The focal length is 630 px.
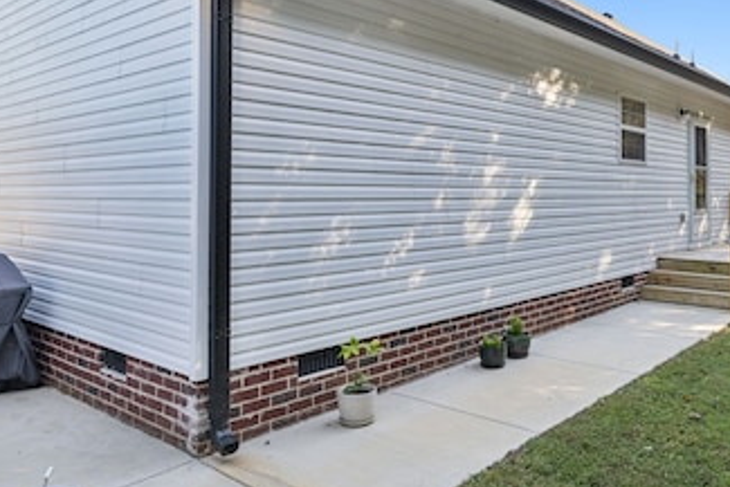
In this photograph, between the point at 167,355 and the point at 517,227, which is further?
the point at 517,227

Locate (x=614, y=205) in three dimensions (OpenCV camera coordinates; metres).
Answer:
(3.25, -0.49, 7.79)

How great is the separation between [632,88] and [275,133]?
18.1 ft

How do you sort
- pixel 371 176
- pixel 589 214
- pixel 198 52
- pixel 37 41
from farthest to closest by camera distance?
pixel 589 214
pixel 37 41
pixel 371 176
pixel 198 52

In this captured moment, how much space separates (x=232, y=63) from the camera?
4258 mm

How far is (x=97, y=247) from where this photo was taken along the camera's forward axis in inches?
213

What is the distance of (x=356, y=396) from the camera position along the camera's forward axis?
15.2 feet

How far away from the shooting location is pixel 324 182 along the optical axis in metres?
4.84

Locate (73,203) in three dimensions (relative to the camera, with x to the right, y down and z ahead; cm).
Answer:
(-227, -36, 576)

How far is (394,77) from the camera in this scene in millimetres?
5228

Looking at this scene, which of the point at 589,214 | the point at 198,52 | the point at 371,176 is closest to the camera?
the point at 198,52

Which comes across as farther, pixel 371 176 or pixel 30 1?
pixel 30 1

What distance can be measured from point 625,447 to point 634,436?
195 mm

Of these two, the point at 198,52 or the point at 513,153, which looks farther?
the point at 513,153

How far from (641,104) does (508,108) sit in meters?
3.04

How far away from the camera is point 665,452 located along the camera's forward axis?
146 inches

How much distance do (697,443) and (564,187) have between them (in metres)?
3.78

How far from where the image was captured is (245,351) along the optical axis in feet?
14.7

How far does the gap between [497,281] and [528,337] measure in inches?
25.0

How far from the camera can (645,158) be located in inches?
327

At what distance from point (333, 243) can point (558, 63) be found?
3.64m

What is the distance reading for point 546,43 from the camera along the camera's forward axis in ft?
21.7

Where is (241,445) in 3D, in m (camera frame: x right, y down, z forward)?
(-0.74, 1.28, 4.49)
